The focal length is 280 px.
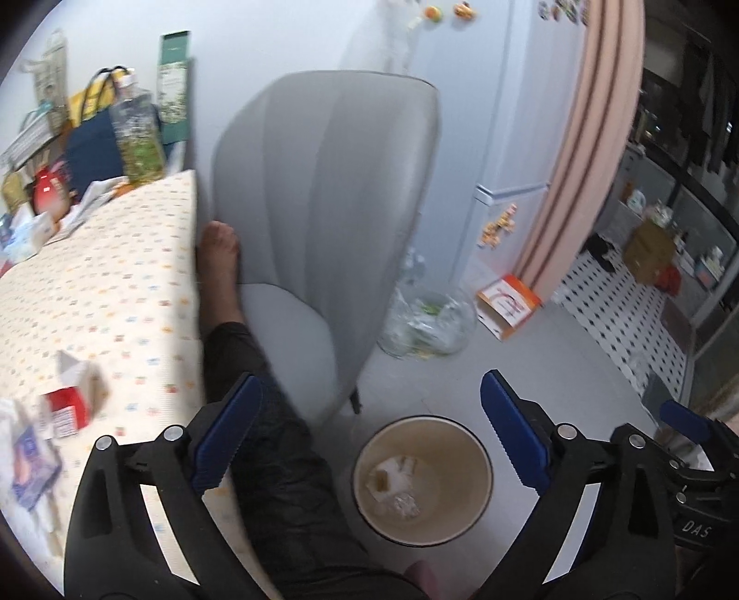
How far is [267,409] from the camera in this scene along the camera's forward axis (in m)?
0.343

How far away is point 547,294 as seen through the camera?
1.143 meters

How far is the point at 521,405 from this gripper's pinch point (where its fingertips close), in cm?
7.2

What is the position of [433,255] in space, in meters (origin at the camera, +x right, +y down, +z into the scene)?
(0.244, -0.154, 1.058)

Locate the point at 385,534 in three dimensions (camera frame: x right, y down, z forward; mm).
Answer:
(26, 371, 324)

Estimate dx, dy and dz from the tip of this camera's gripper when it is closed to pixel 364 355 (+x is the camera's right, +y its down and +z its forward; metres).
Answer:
(-0.008, 0.057, 0.301)

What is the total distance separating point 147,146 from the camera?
0.344 meters

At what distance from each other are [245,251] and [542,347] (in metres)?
1.201

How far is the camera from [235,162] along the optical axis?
480 mm

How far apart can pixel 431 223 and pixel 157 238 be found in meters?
0.898

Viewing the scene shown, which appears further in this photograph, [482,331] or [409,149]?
[482,331]

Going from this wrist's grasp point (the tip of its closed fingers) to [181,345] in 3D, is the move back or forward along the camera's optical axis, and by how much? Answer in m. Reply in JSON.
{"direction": "forward", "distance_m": 0.064}

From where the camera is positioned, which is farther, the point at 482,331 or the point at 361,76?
the point at 482,331

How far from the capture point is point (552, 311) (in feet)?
4.051

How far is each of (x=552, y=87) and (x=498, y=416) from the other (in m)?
0.968

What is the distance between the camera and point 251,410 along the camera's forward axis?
100 millimetres

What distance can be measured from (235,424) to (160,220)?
0.349 meters

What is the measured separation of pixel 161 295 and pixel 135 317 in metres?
0.034

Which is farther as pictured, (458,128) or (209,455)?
(458,128)

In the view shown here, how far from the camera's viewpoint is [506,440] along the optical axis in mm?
83

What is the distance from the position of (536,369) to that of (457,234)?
0.654 m

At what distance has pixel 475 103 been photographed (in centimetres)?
61.9

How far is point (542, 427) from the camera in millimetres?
69

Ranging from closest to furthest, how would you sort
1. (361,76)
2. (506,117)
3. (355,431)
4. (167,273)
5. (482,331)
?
(167,273)
(361,76)
(506,117)
(355,431)
(482,331)

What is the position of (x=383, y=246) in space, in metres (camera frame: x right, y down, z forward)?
(0.016, -0.055, 0.317)

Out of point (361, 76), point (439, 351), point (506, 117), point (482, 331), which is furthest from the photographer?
point (482, 331)

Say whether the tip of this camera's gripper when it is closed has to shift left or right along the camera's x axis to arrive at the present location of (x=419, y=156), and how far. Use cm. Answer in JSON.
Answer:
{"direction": "right", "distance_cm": 5.6}
